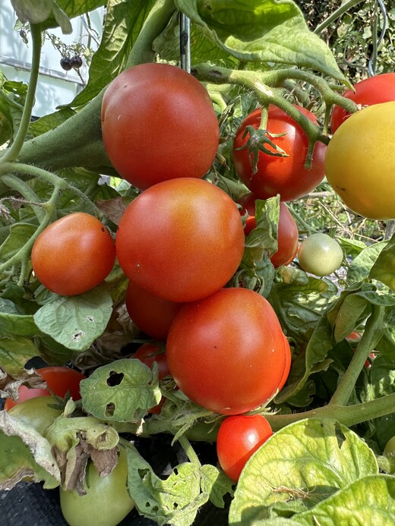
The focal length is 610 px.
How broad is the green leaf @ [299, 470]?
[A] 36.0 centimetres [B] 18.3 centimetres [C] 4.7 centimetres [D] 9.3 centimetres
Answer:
[C]
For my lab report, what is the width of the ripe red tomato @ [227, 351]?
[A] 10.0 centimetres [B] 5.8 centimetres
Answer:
[B]
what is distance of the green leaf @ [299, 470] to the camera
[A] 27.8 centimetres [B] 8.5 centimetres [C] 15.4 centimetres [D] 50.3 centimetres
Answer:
[A]
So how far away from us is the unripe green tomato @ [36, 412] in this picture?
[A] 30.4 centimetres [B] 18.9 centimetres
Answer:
[A]
